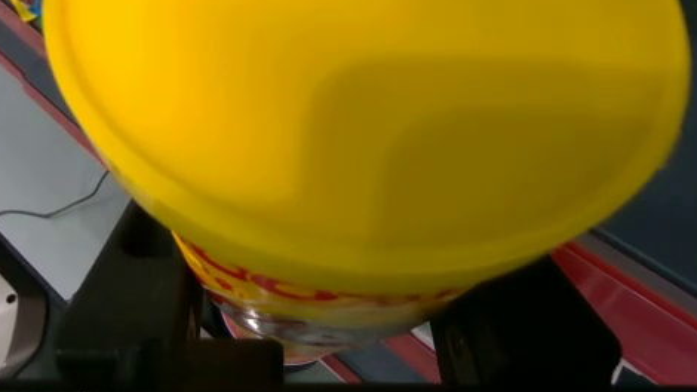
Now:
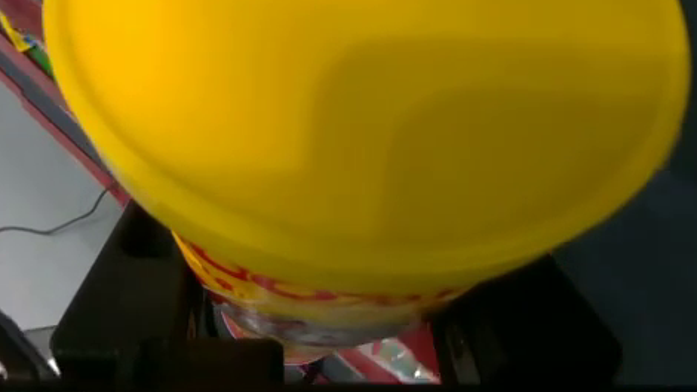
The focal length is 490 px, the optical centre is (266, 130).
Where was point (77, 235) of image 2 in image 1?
[77, 219]
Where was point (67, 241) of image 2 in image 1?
[67, 224]
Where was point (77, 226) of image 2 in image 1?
[78, 209]
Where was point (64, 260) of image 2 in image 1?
[66, 243]
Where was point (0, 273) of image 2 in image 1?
hidden
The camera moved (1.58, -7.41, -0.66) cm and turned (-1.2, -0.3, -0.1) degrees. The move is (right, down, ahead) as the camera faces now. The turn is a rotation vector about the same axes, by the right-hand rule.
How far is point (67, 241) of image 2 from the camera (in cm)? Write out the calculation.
Same point in image 1: (67, 224)
Lens distortion: small
Corrected for the turn = (67, 224) rotated by (1.2, 0.3, 0.1) degrees = (71, 213)
Disparity in y = 213 − 241 = -28 px
Pixels from centre = 213 − 130 = 83 px
Depth = (focal length × move down − pixels from centre × move ahead) / disparity = (490 × (-7.41) − 83 × (-0.66)) / (-28) = (-3630.9 − (-54.78)) / (-28) = -3576.12 / (-28) = 127.7 cm
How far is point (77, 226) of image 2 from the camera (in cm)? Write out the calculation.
Same point in image 1: (78, 209)
Lens distortion: small
Corrected for the turn = (78, 209) rotated by (1.2, 0.3, 0.1) degrees = (81, 198)
Disparity in y = 198 − 226 = -28 px
Pixels from centre = 198 − 130 = 68 px
Depth = (focal length × move down − pixels from centre × move ahead) / disparity = (490 × (-7.41) − 68 × (-0.66)) / (-28) = (-3630.9 − (-44.88)) / (-28) = -3586.02 / (-28) = 128.1 cm
